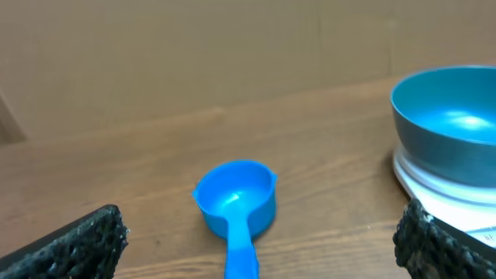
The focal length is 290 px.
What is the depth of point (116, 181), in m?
0.441
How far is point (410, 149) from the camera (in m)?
0.300
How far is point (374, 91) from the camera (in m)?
0.575
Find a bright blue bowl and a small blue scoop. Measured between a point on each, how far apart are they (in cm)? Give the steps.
Bright blue bowl: pixel (473, 109), depth ≈ 35.7 cm
Small blue scoop: pixel (234, 192), depth ≈ 36.1 cm
Difference across the image ≈ 31.4 cm
Depth difference = 36.1 - 35.7 = 0.4 cm
Total distance = √(difference across the image² + depth difference²) = √(31.4² + 0.4²) = 31.4 cm
